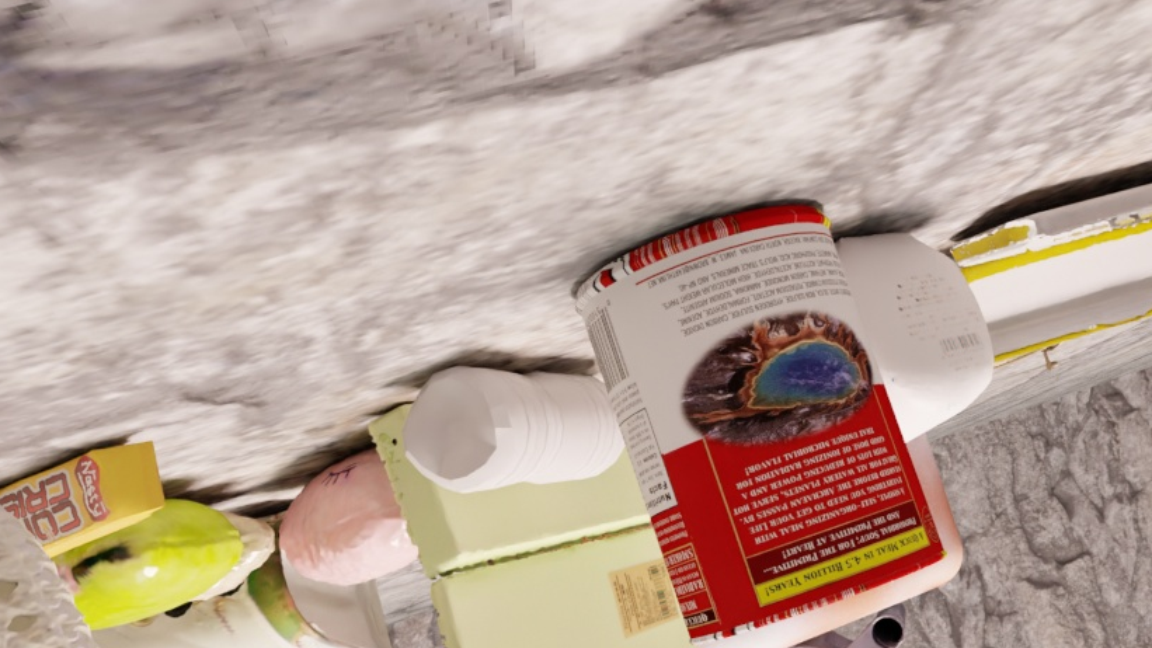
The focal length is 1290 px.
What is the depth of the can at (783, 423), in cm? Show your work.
Edge pixels: (687, 226), (822, 606)
True span ≈ 12.9 cm
Apparent span = √((822 − 687)² + (606 − 226)²) = 403 px
Depth = focal length × true span ÷ apparent span = 1290 × 12.9 ÷ 403 = 41.3 cm
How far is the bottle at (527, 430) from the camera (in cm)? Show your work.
Edge pixels: (402, 440), (615, 415)
True span ≈ 8.4 cm
Apparent span = √((615 − 402)² + (440 − 415)²) = 214 px
Depth = focal length × true span ÷ apparent span = 1290 × 8.4 ÷ 214 = 50.6 cm
